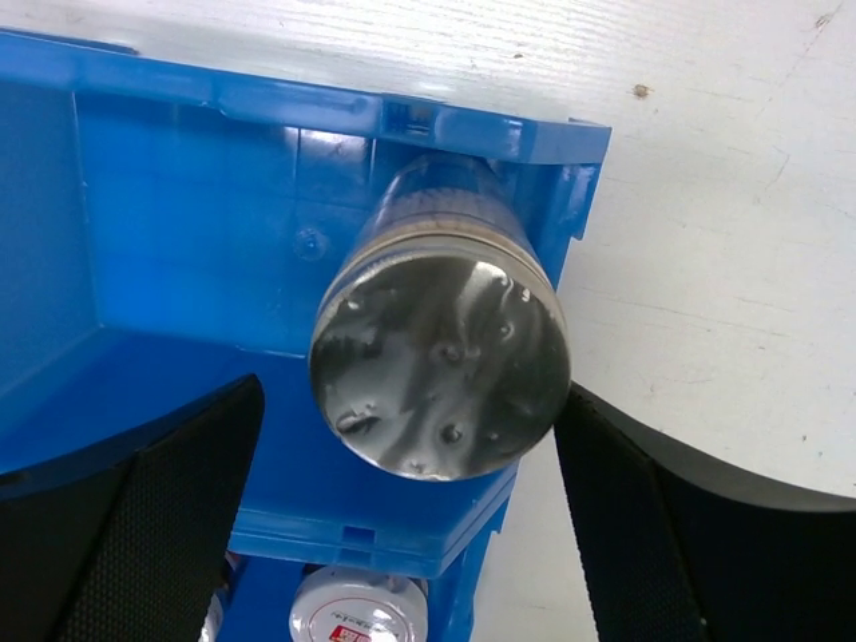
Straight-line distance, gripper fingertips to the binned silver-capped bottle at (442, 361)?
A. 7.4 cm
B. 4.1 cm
B.
